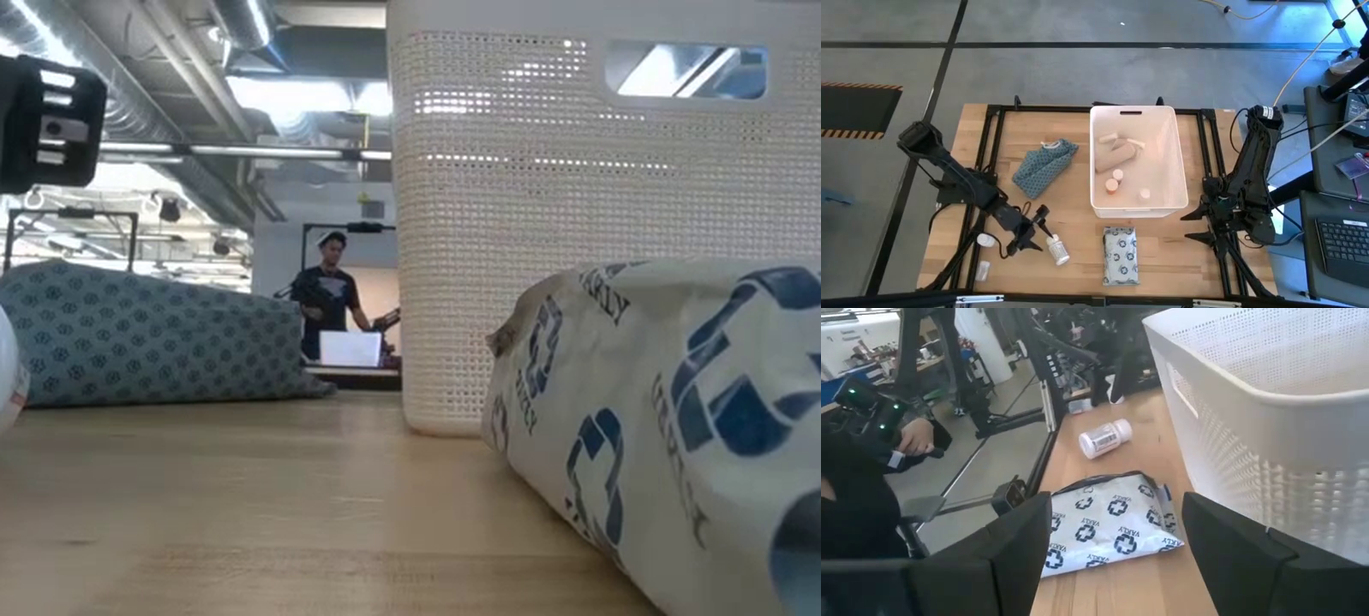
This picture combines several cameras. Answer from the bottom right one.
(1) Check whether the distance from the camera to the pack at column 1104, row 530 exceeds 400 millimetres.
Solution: no
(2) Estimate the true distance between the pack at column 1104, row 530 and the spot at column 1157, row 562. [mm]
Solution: 66 millimetres
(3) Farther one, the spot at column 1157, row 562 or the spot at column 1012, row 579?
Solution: the spot at column 1157, row 562
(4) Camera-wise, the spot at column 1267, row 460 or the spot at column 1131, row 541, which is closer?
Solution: the spot at column 1267, row 460
